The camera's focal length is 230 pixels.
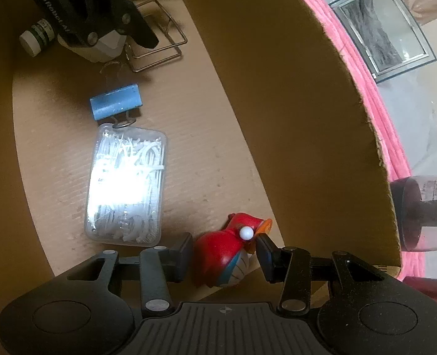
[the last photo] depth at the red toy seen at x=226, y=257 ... 12.8 cm
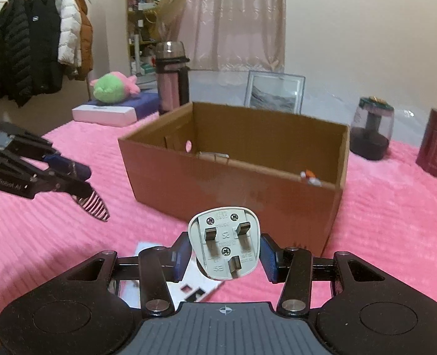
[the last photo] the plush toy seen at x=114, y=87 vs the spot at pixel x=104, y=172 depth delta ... 29.3 cm
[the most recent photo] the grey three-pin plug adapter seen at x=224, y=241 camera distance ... 13.4 cm
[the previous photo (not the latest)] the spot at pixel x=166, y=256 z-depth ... 9.6 cm
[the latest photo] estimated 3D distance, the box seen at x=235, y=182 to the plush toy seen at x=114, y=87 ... 77.7 cm
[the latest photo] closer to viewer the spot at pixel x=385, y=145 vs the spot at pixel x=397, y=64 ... the spot at pixel x=385, y=145
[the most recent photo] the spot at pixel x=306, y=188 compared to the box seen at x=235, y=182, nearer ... the spot at pixel x=306, y=188
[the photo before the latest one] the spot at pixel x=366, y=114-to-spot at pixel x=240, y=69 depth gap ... 8.1 cm
